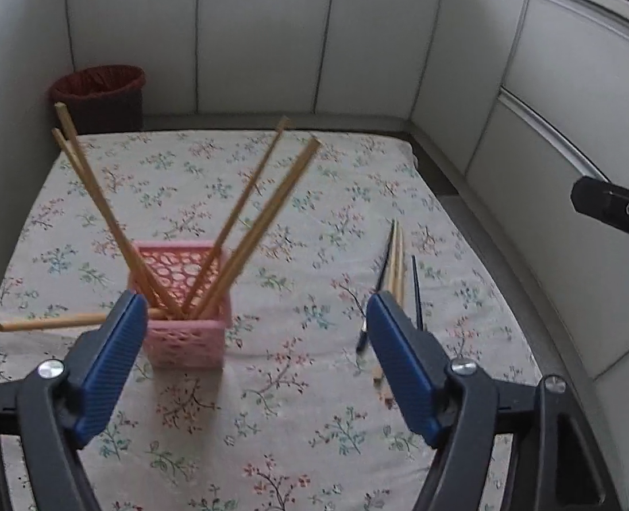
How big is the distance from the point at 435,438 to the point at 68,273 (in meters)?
0.386

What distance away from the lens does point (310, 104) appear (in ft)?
3.694

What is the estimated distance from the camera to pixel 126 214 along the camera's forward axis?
39.3 centimetres

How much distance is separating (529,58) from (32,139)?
1.242m

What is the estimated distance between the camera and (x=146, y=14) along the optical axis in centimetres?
73.4

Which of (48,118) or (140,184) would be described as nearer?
(140,184)

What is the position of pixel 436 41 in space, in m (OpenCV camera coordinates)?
(0.458, -0.713, 1.018)

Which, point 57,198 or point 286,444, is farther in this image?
point 57,198

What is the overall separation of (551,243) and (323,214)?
65.4 centimetres

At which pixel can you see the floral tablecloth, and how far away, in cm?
(271, 448), 26.6 cm

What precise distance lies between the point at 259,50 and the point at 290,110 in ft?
0.800

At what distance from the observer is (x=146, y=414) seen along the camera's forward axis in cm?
25.8

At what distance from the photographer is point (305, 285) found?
0.387 meters

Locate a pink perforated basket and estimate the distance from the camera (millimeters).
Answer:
(188, 310), 269 millimeters

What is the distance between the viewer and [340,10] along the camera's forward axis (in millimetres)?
889

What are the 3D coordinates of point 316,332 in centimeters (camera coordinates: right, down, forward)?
(0.4, 7.7, 35.1)

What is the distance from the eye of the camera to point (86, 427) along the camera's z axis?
6.1 centimetres

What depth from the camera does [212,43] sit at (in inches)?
34.04

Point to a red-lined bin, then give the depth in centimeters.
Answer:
[99, 97], 62.7 centimeters

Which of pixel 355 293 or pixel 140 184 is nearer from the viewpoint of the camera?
pixel 355 293
